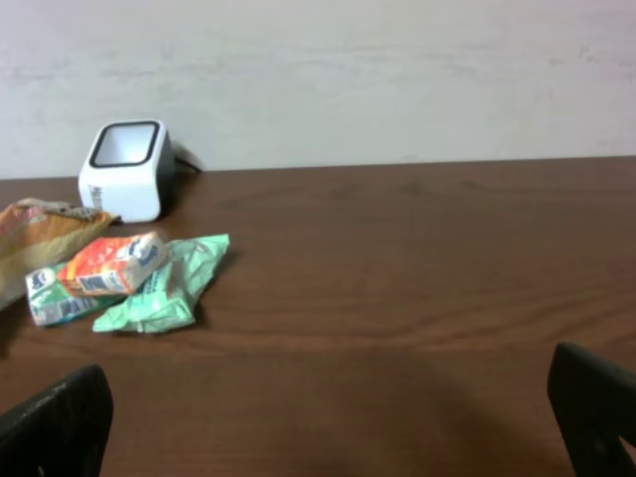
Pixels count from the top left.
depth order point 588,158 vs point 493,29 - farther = point 588,158
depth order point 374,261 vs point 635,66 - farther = point 635,66
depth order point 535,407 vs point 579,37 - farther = point 579,37
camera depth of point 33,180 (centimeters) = 61.8
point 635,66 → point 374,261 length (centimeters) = 43.1
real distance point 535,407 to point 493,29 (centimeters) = 43.7
